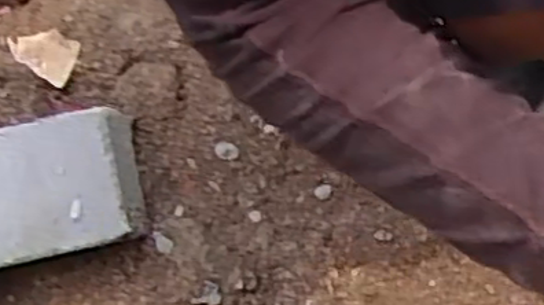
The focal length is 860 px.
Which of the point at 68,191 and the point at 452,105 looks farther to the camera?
the point at 68,191

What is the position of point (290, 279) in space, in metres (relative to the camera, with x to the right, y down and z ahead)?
(0.014, 0.095, 0.643)

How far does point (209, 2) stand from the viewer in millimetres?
347

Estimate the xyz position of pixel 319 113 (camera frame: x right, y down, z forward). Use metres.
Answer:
(0.019, -0.016, 0.343)

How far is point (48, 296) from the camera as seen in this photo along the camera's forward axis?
0.672m

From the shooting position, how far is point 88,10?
73.6 centimetres

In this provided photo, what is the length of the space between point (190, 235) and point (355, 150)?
1.082ft

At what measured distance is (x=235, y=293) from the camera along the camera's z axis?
2.105ft

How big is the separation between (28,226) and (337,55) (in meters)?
0.364

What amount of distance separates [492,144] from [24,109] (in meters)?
0.499

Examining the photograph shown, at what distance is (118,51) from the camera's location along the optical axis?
720 mm

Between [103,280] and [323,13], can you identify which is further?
[103,280]

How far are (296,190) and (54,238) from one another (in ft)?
0.598

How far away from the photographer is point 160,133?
0.693 meters

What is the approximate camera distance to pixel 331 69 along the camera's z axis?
1.102 feet

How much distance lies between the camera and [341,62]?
1.101 feet

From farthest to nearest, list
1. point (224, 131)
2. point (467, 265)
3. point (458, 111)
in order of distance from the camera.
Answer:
point (224, 131), point (467, 265), point (458, 111)

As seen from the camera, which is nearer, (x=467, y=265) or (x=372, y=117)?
(x=372, y=117)

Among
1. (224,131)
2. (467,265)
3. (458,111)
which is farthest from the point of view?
(224,131)

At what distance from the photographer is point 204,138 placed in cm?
68.9

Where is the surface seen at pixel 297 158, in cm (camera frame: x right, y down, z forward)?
(2.0, 0.5, 67.4)

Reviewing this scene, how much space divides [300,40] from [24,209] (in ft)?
1.172

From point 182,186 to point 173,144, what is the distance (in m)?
0.035
